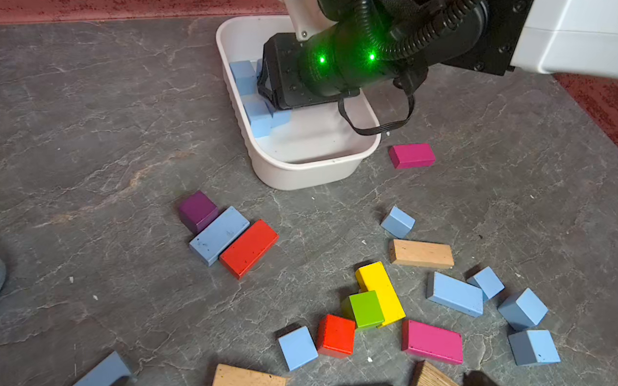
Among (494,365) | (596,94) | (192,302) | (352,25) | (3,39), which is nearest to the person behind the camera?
(352,25)

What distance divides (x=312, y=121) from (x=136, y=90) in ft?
0.783

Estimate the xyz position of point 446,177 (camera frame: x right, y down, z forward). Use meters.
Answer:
(0.199, -0.020, 0.483)

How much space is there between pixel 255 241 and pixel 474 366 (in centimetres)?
26.6

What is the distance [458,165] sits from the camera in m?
0.501

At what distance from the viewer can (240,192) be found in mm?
391

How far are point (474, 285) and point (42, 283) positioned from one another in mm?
456

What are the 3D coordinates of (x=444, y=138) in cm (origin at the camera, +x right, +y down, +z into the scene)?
(21.2, -7.8, 52.5)

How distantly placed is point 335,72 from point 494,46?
4.90 inches

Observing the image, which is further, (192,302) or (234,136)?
(234,136)

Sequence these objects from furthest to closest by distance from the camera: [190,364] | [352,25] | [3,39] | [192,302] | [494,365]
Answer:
[3,39], [494,365], [192,302], [190,364], [352,25]

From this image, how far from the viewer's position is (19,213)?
321 mm

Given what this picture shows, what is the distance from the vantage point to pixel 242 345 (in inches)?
12.13

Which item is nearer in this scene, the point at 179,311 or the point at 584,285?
the point at 179,311

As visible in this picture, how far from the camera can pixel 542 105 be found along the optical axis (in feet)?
2.089

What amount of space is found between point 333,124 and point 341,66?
200 mm

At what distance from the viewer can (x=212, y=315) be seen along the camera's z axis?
31.5cm

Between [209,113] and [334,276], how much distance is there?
0.259 metres

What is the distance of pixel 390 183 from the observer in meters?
0.453

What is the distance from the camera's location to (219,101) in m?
0.456

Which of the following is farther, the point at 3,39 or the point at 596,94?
the point at 596,94

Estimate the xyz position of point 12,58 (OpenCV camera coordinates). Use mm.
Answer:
(-379, -161, 414)

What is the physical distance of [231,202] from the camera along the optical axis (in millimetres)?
381
